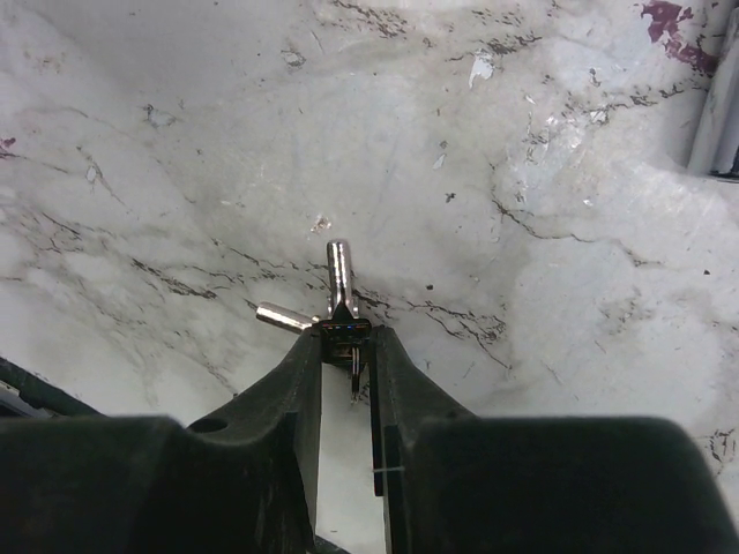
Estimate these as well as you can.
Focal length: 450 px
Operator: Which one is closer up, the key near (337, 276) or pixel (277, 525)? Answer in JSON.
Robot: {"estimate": "pixel (277, 525)"}
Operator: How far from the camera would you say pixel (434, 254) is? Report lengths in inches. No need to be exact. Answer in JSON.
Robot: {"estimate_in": 6}
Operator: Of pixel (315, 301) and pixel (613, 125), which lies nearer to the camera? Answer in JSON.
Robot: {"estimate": "pixel (613, 125)"}
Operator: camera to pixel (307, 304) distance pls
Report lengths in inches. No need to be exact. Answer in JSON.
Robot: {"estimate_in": 6}
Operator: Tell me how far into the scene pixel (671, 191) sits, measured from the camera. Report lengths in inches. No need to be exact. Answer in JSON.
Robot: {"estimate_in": 5}
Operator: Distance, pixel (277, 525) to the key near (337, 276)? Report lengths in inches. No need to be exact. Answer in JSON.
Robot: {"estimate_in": 3}
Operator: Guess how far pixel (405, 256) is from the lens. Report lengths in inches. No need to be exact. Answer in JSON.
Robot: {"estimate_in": 6}
